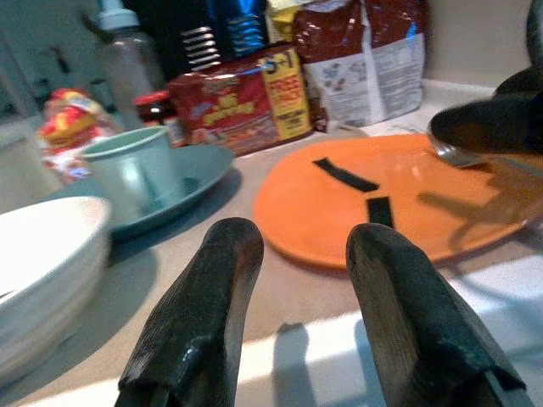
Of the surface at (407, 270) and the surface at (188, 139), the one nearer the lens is the surface at (407, 270).
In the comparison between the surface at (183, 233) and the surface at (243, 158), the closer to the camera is the surface at (183, 233).
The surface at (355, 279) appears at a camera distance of 10 cm.
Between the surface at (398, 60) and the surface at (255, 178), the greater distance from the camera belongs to the surface at (398, 60).
